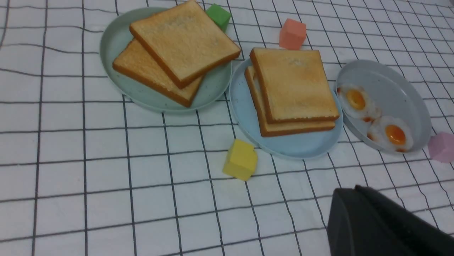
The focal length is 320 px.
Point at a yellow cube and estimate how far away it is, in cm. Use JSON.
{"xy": [241, 164], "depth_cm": 39.3}
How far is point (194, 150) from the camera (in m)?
0.42
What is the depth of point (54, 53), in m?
0.42
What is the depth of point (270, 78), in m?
0.46
